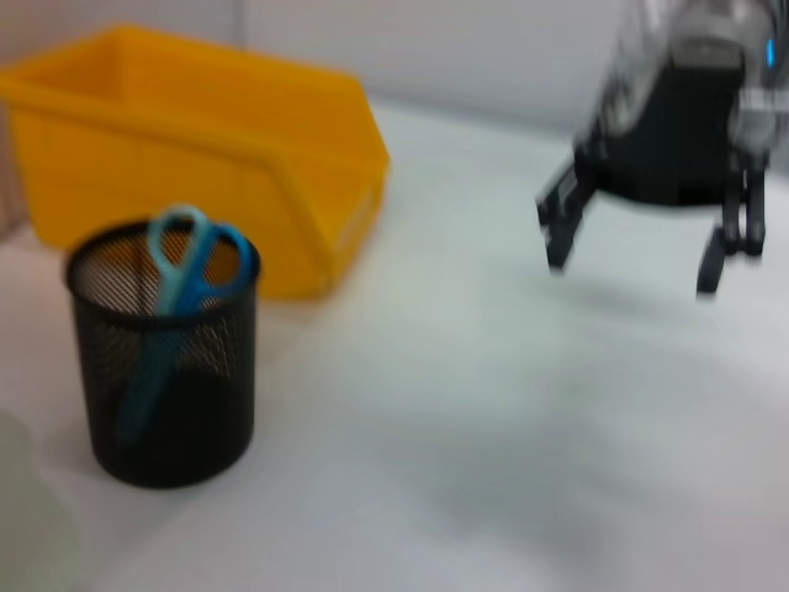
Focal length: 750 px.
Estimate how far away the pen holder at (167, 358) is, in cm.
32.3
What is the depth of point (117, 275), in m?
0.35
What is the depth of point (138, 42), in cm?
54.2
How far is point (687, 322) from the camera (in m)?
0.53
